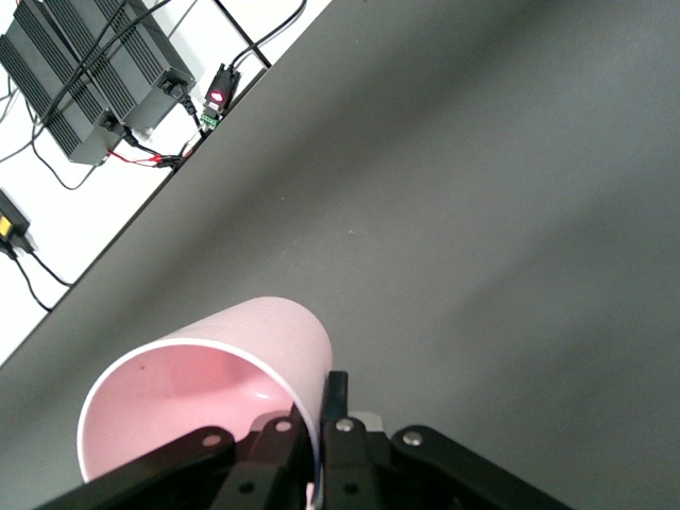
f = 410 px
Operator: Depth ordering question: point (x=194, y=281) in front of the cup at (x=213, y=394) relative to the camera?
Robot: nope
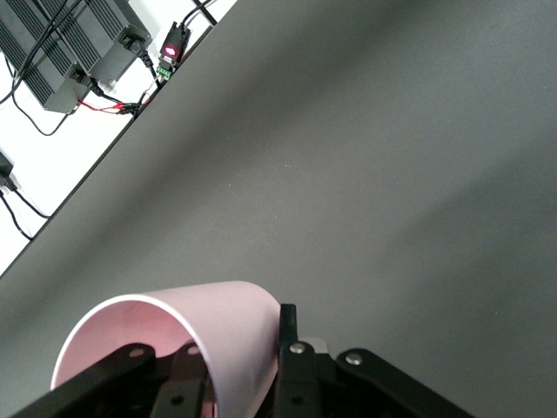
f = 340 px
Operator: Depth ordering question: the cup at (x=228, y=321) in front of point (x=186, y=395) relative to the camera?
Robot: nope
